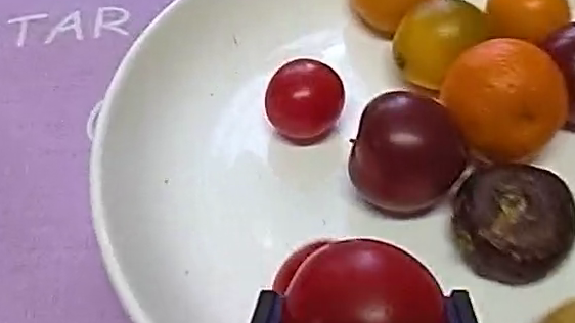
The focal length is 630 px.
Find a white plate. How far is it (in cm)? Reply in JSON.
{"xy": [203, 200], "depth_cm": 21.5}
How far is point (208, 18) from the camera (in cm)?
24.9
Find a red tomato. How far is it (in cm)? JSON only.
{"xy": [361, 321], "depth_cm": 10.5}
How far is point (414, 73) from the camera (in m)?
0.24
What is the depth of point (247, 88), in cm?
24.9
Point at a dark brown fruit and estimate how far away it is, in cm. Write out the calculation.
Position in the image: (515, 219)
Edge pixels: (515, 165), (515, 284)
Apparent span = 284 - 165 = 119 px
Actual span: about 3.9 cm
Depth = focal length * actual span / apparent span = 630 * 3.9 / 119 = 20.6 cm
